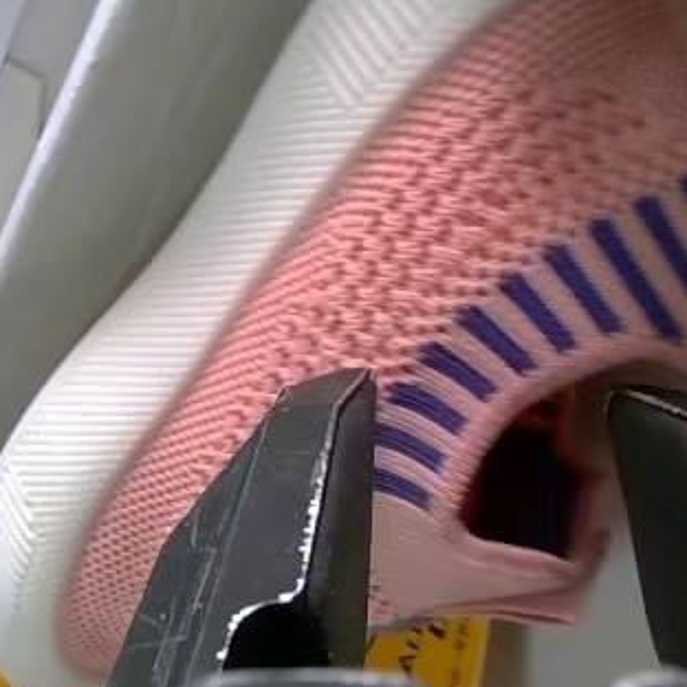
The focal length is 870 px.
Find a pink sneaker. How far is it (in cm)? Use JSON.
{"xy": [505, 181], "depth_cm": 9.6}
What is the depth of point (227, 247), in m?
0.114
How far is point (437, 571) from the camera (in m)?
0.099
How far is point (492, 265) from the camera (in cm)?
9.8
